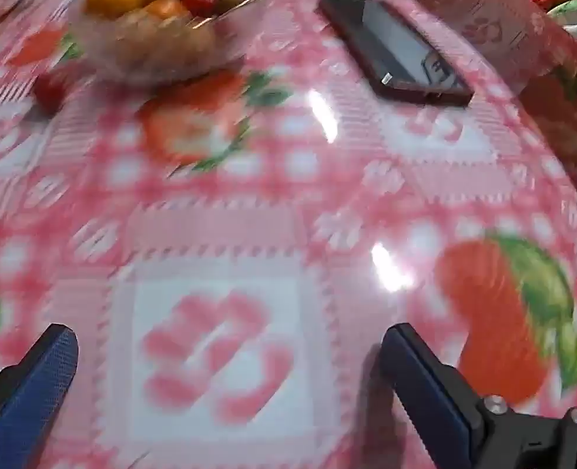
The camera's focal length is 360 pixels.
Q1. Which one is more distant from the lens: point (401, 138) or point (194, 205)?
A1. Point (401, 138).

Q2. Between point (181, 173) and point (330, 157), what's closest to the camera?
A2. Point (181, 173).

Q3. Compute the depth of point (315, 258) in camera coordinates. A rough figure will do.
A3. 5 inches.

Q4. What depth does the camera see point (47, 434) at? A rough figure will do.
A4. 3 inches.

